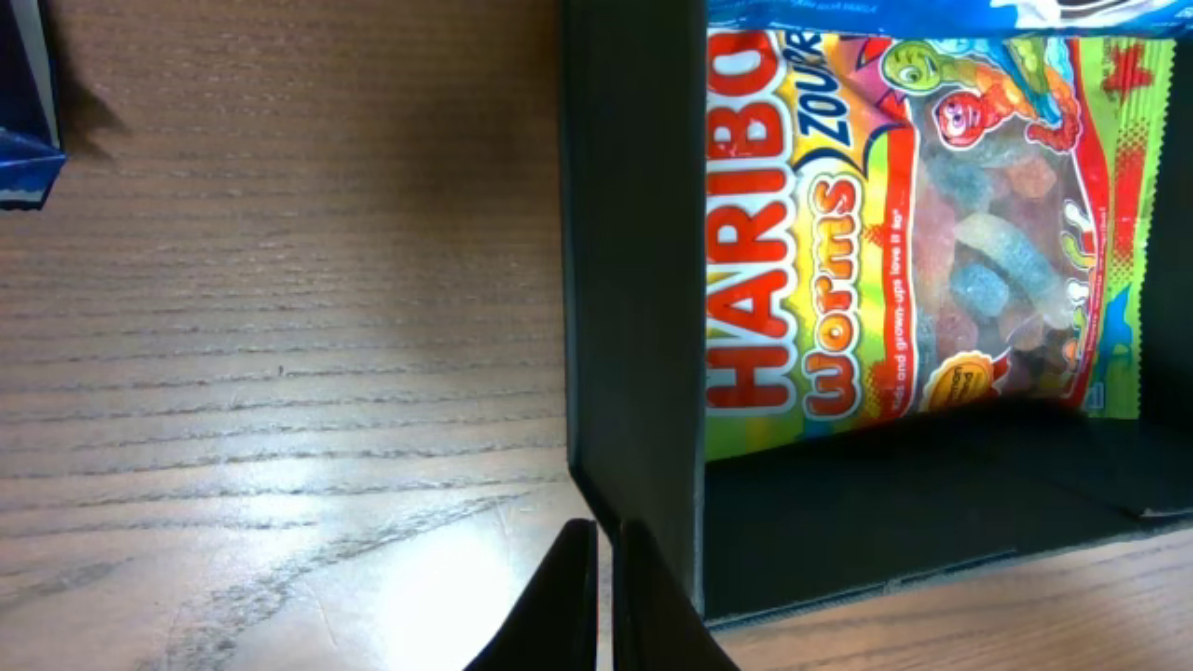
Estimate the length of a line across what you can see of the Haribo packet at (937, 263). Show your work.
Physical size: about 10.5 cm
Edges: (936, 409), (940, 42)
Apparent size = sqrt((940 - 936)^2 + (409 - 42)^2) = 367 px
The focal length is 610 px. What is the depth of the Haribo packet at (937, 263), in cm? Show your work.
Depth = focal length * physical size / apparent size = 610 * 10.5 / 367 = 17.5 cm
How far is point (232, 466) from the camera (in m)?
0.157
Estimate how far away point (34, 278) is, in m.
0.138
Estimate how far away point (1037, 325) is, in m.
0.183
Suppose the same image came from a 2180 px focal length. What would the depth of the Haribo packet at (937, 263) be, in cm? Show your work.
Depth = focal length * physical size / apparent size = 2180 * 10.5 / 367 = 62.4 cm
